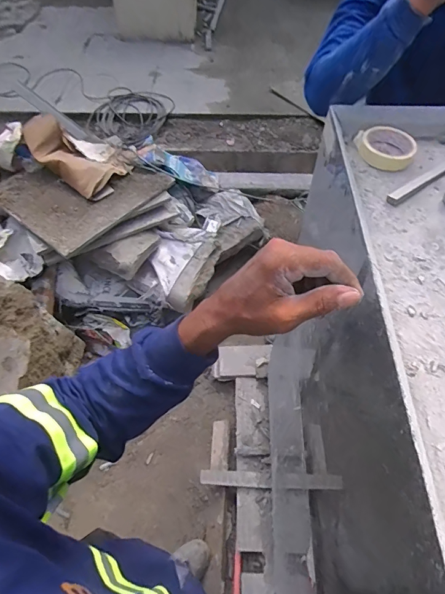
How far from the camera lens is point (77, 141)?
5.979ft

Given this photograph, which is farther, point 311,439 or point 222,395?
point 222,395

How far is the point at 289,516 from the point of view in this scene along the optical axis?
1270 mm

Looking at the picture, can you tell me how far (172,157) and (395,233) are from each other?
1627 millimetres

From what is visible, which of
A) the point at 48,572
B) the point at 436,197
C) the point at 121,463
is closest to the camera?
the point at 48,572

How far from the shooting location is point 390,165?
2.209 ft

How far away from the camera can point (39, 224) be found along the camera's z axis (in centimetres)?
160.4

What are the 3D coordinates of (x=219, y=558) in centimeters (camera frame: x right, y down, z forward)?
(-0.9, 84.9, 124.6)

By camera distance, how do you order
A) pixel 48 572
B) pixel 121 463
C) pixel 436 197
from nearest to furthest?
pixel 48 572
pixel 436 197
pixel 121 463

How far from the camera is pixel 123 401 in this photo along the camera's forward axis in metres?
0.403

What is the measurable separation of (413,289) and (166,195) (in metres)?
1.411

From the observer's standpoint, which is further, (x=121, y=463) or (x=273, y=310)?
(x=121, y=463)

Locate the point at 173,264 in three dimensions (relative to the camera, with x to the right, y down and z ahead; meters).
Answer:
(-0.218, -0.147, 1.709)

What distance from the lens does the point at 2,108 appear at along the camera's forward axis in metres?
2.265

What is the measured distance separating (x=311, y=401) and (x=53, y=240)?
1154mm

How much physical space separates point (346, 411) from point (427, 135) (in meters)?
0.904

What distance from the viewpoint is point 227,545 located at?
1270 mm

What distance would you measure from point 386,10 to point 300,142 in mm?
1891

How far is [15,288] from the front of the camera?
1.358 m

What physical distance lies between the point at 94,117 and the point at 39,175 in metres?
0.934

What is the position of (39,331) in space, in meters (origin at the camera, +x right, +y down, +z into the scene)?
(-0.662, 0.123, 1.381)

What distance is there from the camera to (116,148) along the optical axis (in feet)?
6.121

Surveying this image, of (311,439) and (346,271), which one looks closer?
(346,271)
